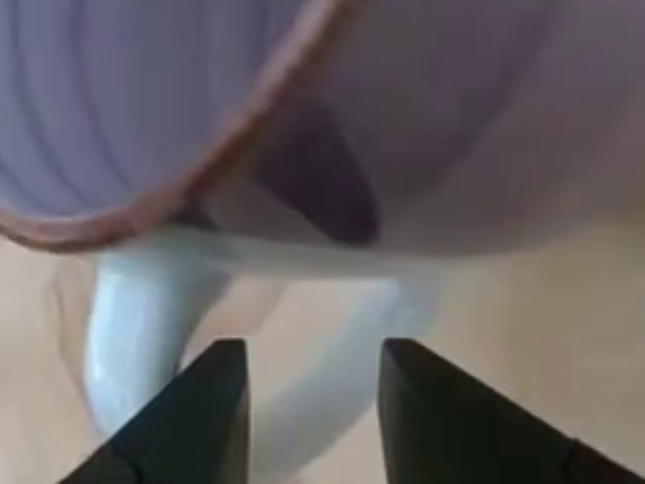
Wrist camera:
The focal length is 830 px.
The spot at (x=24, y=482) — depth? 25.7 cm from the camera.
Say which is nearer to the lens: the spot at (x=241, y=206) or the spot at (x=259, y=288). That would be the spot at (x=241, y=206).
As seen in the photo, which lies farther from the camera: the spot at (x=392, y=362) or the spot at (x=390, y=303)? My answer is the spot at (x=390, y=303).
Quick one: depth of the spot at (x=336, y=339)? Roughly 18.6 cm.
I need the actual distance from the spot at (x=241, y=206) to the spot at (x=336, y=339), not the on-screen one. It comes to 11.0 cm.
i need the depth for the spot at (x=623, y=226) 15.2 cm.
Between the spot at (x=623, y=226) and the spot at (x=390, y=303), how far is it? Around 5.0 cm.
